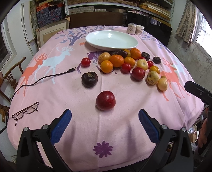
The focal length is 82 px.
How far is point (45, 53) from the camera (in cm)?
30.0
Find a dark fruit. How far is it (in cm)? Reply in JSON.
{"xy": [89, 79], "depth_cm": 19.8}
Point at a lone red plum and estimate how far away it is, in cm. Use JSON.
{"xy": [105, 100], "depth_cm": 14.9}
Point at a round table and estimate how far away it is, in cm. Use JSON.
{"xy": [63, 100], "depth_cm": 17.9}
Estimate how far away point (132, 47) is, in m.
0.281
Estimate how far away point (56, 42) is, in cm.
37.6
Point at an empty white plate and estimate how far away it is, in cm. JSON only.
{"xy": [112, 39], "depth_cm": 38.2}
